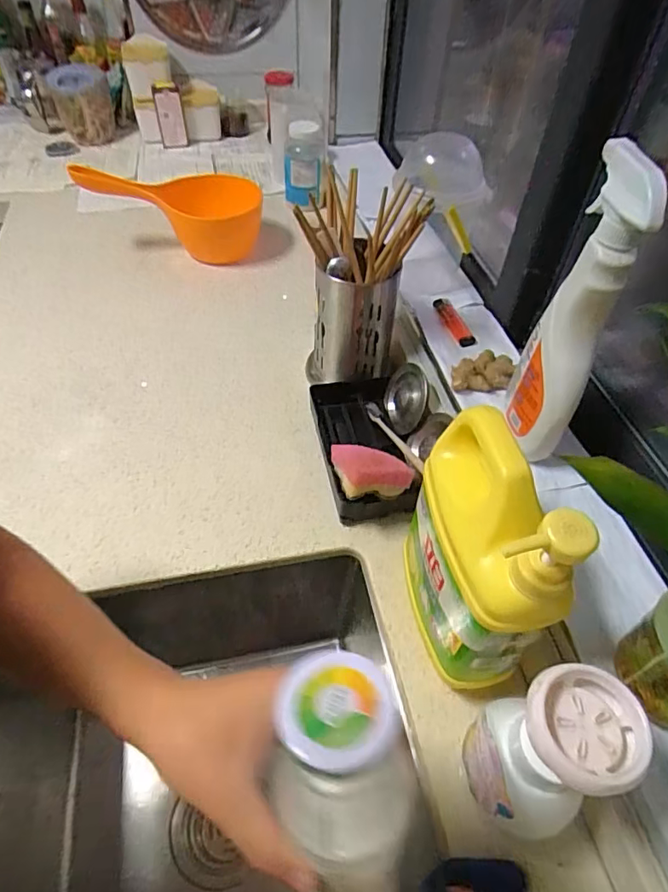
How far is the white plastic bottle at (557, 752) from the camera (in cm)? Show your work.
Opposite edges: (474, 798), (637, 699)
Real span ≈ 12.8 cm
Span in pixels = √((637 - 474)² + (798 - 699)²) = 191 px
Focal length ≈ 530 px
Distance from the camera = focal length · real span / span in pixels = 530 · 12.8 / 191 = 35.5 cm
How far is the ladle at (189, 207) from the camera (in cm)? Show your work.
Opposite edges: (70, 179), (262, 192)
Real span ≈ 31.3 cm
Span in pixels = √((262 - 70)² + (192 - 179)²) = 192 px
Distance from the camera = focal length · real span / span in pixels = 530 · 31.3 / 192 = 86.4 cm
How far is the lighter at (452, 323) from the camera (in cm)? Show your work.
Opposite edges: (436, 299), (470, 346)
Real span ≈ 7.3 cm
Span in pixels = √((470 - 436)² + (346 - 299)²) = 58 px
Distance from the camera = focal length · real span / span in pixels = 530 · 7.3 / 58 = 66.7 cm
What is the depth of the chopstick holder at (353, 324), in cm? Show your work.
Opposite edges: (317, 264), (316, 384)
Real span ≈ 15.2 cm
Span in pixels = √((317 - 316)² + (384 - 264)²) = 120 px
Distance from the camera = focal length · real span / span in pixels = 530 · 15.2 / 120 = 67.1 cm
